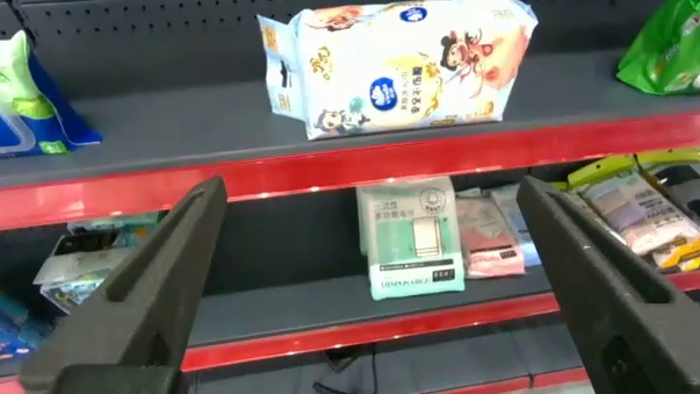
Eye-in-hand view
Quick one: depth of the spot at (434, 181)? Answer: approx. 707mm
Tell me which of the spot at (11, 281) and the spot at (153, 5) is more distant from the lens. Answer: the spot at (11, 281)
What's the as-the-crow-flies distance from the spot at (434, 181) to the spot at (304, 307)? Answer: approx. 328mm
Distance from camera to the spot at (697, 104): does it exceed 310mm? Answer: yes
